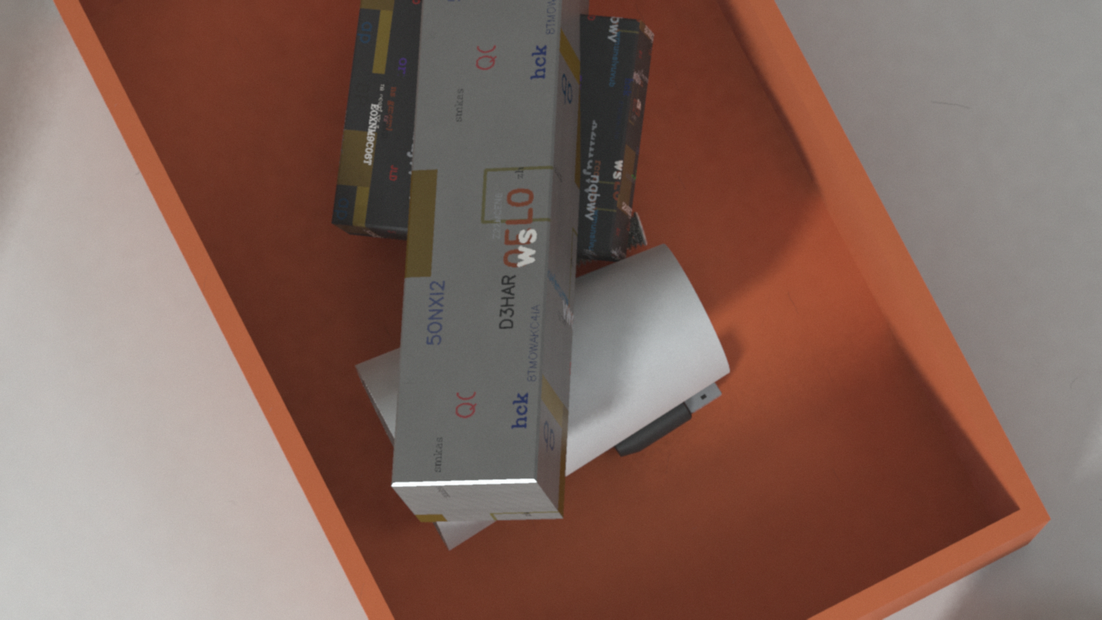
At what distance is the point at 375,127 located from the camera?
5.012 ft

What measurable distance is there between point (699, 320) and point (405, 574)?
13.1 centimetres

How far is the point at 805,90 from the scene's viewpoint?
1.495m

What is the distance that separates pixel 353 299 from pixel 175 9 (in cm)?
11.3

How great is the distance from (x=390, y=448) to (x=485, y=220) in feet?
0.359

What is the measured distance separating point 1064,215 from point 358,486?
24.6 cm

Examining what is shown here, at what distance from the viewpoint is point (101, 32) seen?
5.158 feet

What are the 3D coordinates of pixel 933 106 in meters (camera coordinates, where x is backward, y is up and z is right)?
(-1.570, 0.066, 0.125)

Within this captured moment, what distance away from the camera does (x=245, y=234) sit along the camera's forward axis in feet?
5.124

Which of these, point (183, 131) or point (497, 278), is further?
point (183, 131)

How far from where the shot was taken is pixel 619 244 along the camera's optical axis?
1521 millimetres

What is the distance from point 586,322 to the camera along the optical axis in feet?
4.916

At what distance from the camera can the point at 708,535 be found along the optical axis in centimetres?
154.6

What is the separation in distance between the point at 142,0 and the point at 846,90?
0.232 meters

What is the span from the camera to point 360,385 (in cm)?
155.4

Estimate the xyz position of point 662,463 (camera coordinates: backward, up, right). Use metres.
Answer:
(-1.550, -0.050, 0.036)

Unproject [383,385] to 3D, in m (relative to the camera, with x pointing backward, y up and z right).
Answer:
(-1.495, -0.024, -0.052)

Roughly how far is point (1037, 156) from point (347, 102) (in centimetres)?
22.7

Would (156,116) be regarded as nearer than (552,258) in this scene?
No

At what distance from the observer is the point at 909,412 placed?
1552mm
